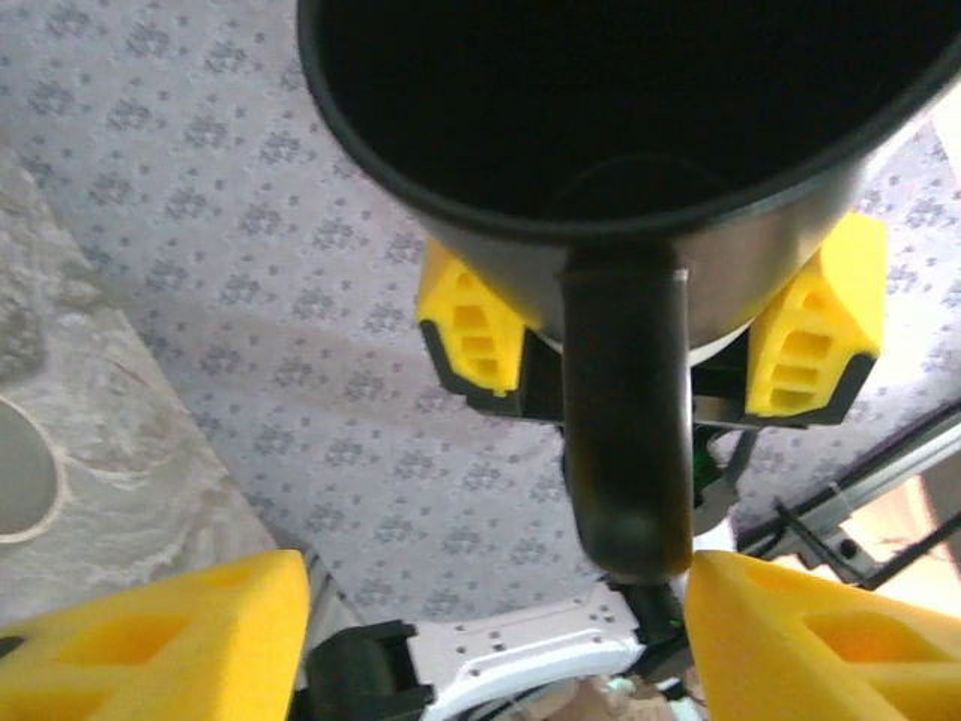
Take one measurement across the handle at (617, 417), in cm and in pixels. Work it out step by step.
True span ≈ 1.5 cm
Endpoints: (565, 418), (692, 416)
Span in pixels = √((692 - 565)² + (418 - 416)²) = 127 px
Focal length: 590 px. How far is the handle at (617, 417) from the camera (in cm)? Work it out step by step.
Distance from the camera = focal length × true span / span in pixels = 590 × 1.5 / 127 = 7.0 cm
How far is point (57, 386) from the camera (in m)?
0.469
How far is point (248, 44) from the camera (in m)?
0.670
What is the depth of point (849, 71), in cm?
9.7
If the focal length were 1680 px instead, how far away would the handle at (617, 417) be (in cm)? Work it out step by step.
Distance from the camera = focal length × true span / span in pixels = 1680 × 1.5 / 127 = 19.8 cm
